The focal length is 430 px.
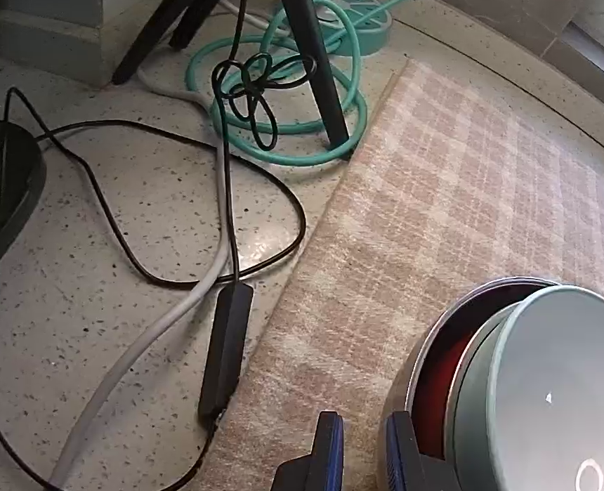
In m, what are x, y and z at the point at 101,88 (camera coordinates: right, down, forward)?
(-0.163, -0.130, 0.306)

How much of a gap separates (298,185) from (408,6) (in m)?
0.318

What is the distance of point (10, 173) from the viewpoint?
0.235 meters

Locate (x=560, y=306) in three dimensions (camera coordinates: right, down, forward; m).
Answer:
(0.094, 0.020, 0.136)

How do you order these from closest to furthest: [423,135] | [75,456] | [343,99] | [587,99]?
[75,456]
[423,135]
[343,99]
[587,99]

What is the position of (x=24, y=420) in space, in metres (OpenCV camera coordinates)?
(-0.149, 0.082, 0.178)

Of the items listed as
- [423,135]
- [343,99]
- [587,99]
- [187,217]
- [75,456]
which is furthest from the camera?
[587,99]

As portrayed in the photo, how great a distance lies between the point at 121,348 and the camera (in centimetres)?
21.1

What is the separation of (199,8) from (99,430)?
0.286m

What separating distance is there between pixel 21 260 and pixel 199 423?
146 mm

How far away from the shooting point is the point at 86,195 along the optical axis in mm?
254

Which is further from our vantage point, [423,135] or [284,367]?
[423,135]

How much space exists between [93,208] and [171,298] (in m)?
0.082

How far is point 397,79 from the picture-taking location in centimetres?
33.0

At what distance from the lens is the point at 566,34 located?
1.389 ft

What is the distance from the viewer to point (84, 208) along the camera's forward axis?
24.9cm

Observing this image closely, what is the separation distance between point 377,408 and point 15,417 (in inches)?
7.52

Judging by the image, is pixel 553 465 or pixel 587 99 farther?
pixel 587 99

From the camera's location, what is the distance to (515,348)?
0.132 m

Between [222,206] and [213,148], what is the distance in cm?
5.2

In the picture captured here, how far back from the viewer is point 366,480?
175 mm

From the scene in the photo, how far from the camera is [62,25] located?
0.278 metres

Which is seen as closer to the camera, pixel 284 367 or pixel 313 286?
pixel 284 367
